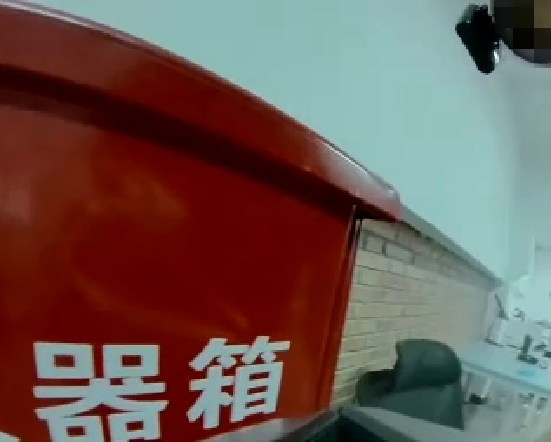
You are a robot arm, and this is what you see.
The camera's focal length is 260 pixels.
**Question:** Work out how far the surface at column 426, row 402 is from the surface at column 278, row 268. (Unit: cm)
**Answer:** 92 centimeters

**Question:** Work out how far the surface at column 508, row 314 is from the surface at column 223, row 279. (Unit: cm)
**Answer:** 297 centimeters

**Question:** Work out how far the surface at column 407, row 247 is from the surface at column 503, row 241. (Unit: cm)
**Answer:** 134 centimeters

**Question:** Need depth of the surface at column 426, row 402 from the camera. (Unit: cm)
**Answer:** 64 centimeters

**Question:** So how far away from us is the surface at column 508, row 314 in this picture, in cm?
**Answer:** 183 centimeters

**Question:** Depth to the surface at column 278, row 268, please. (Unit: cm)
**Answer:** 12 centimeters

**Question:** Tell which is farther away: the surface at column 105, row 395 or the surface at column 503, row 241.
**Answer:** the surface at column 503, row 241

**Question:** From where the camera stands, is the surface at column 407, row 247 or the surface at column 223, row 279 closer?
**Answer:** the surface at column 223, row 279

